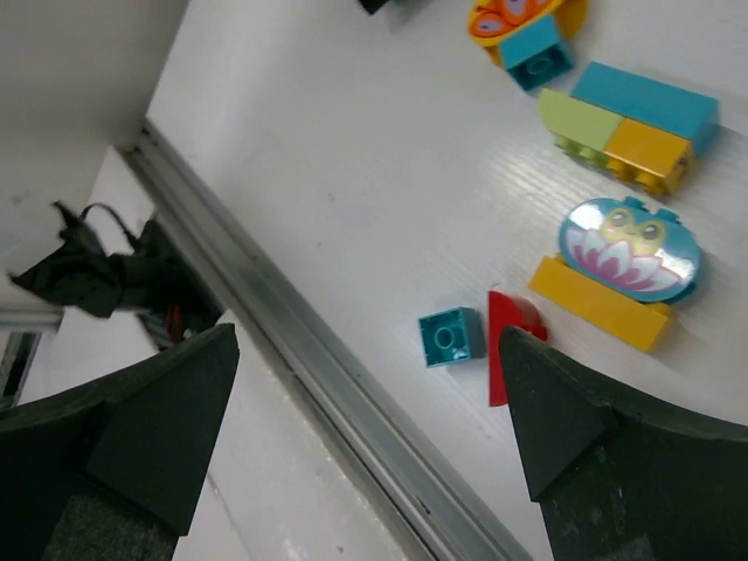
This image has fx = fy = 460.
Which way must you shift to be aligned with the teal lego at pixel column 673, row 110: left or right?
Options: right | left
right

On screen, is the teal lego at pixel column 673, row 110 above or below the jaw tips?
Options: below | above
above

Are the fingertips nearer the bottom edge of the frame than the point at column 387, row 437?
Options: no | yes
no

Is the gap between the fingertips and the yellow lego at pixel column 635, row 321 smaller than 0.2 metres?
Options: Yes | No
Yes

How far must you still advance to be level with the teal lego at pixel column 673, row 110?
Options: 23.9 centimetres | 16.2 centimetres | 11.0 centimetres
11.0 centimetres

